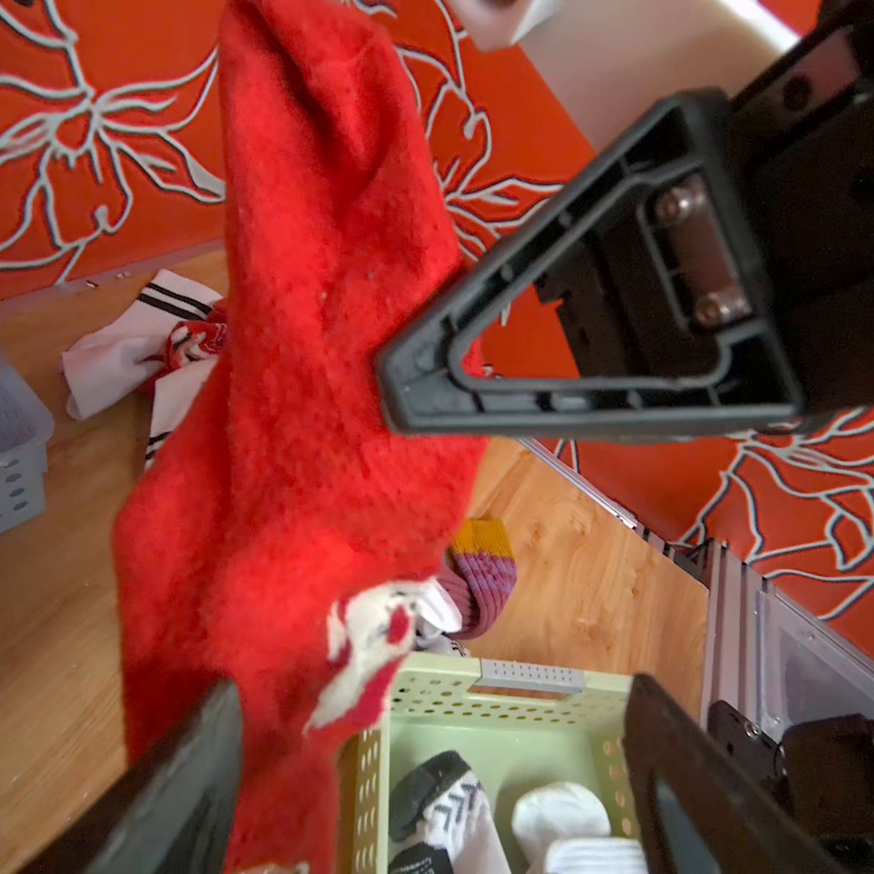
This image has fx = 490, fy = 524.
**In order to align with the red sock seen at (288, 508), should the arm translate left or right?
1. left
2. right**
1

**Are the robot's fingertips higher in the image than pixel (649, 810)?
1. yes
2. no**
1

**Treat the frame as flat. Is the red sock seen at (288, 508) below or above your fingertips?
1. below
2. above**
2

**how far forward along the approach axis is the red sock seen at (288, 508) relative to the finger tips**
1.7 centimeters

